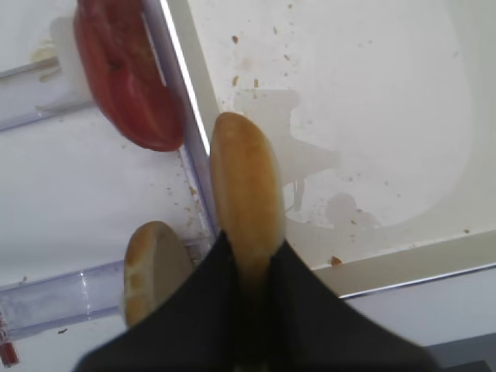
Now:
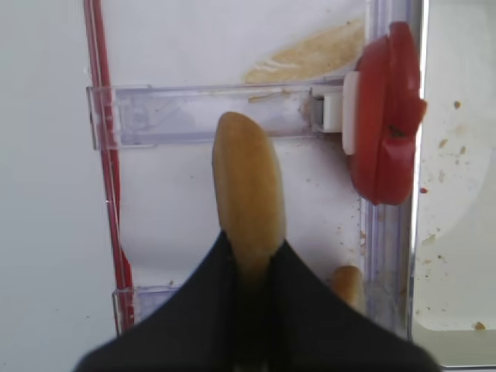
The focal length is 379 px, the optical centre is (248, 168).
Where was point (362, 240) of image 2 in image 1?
[195, 196]
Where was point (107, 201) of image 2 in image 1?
out of view
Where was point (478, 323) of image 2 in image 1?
[333, 258]
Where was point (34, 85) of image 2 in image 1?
out of view
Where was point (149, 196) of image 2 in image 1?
out of view
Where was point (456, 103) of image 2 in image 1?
[234, 38]
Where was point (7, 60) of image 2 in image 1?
out of view
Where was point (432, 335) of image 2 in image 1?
hidden
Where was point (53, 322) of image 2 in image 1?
out of view
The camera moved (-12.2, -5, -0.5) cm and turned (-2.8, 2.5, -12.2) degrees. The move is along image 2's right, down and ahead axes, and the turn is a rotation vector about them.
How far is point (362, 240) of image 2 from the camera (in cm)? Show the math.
Match in image 1: (195, 196)
Lens distortion: small
Without the rotation = (195, 196) rotated by (2.8, -2.5, 12.2) degrees = (175, 164)
Shift in x = 175 - 362 = -187 px
Pixels from centre = 175 - 248 = -73 px
Depth = (focal length · move right - pixels from centre · move ahead) / shift = (379 · (-12.2) - (-73) · (-0.5)) / (-187) = (-4623.8 - 36.5) / (-187) = -4660.3 / (-187) = 24.9 cm
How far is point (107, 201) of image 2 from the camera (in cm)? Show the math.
Match in image 1: out of view, so can't triangulate
Estimated depth ≈ 25.1 cm
